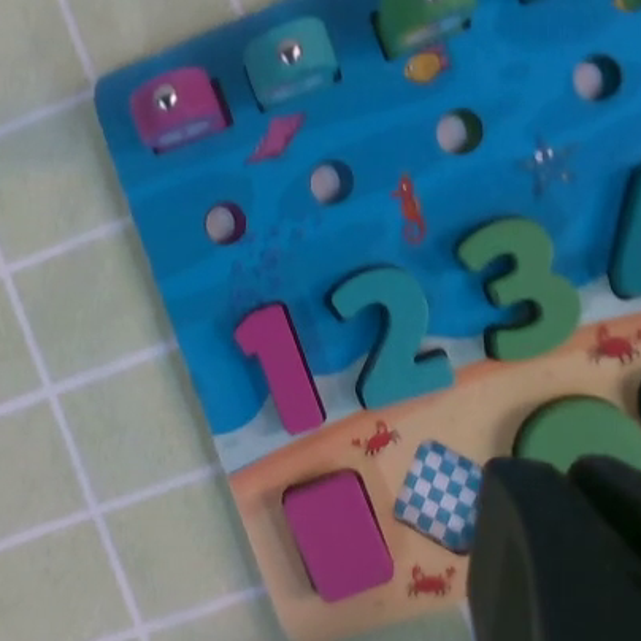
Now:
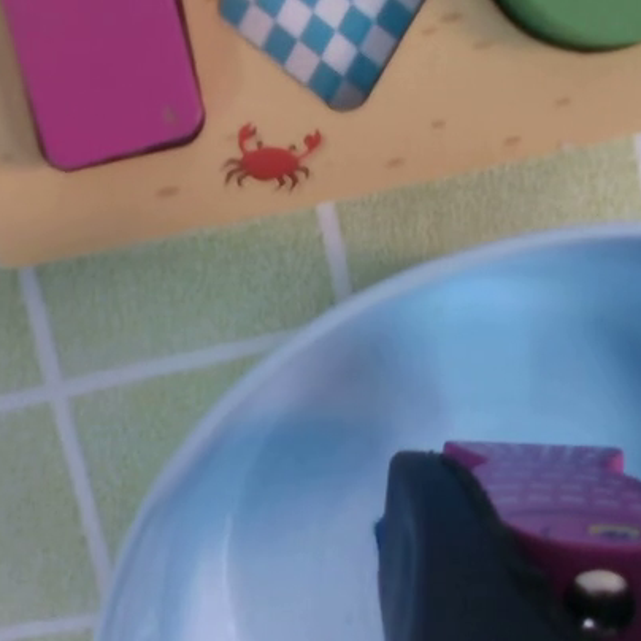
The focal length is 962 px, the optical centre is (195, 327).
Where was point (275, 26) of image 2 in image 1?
[421, 513]
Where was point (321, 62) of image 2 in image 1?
[447, 528]
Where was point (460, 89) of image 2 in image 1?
hidden
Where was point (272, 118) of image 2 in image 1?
[426, 561]
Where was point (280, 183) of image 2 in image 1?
[436, 593]
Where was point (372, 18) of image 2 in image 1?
[470, 505]
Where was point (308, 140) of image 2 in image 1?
[447, 571]
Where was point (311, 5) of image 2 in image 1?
[438, 502]
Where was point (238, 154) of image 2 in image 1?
[413, 581]
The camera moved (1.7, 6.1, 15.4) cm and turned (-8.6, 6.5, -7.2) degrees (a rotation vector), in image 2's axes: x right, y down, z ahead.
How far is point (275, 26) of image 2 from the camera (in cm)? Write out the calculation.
Match in image 1: (421, 513)
Lens distortion: small
With the camera's turn undone = (421, 513) rotated by (8.6, -6.5, 7.2) degrees = (290, 384)
Parallax in y = 384 - 26 = 358 px
Pixels from centre = 384 - 327 = 57 px
Depth = (focal length * move down - pixels from centre * move ahead) / parallax = (962 * 6.1 - 57 * 15.4) / 358 = (5868.2 - 877.8) / 358 = 4990.4 / 358 = 13.9 cm
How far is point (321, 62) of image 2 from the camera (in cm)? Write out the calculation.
Match in image 1: (447, 528)
Lens distortion: small
With the camera's turn undone = (447, 528) rotated by (8.6, -6.5, 7.2) degrees = (312, 400)
Parallax in y = 400 - 62 = 338 px
Pixels from centre = 400 - 327 = 73 px
Depth = (focal length * move down - pixels from centre * move ahead) / parallax = (962 * 6.1 - 73 * 15.4) / 338 = (5868.2 - 1124.2) / 338 = 4744 / 338 = 14.0 cm
